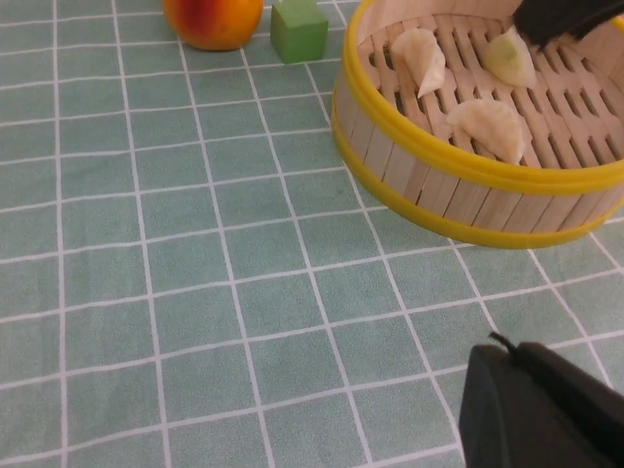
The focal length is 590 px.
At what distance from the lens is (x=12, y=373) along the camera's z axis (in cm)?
29.4

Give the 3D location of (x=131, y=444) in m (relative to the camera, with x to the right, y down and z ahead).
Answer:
(-0.087, 0.102, 0.279)

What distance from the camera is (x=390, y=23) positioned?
18.25 inches

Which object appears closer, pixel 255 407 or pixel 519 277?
pixel 255 407

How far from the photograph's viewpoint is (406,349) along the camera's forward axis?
0.328 metres

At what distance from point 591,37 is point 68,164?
394mm

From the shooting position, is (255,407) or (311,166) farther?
(311,166)

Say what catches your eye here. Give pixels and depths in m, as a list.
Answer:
- steamer [500, 171]: 0.333 m

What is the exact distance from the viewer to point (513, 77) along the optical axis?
1.434 feet

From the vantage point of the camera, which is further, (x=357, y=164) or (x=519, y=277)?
(x=357, y=164)

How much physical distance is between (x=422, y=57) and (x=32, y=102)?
282mm

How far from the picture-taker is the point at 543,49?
47.4 cm

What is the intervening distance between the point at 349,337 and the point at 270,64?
24.7 centimetres

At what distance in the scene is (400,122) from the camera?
348 mm

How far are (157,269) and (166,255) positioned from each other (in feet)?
0.036

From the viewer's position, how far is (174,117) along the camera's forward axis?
42.4 centimetres

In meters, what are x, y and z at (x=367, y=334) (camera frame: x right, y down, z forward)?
(0.031, 0.056, 0.331)

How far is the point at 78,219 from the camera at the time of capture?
0.358 meters
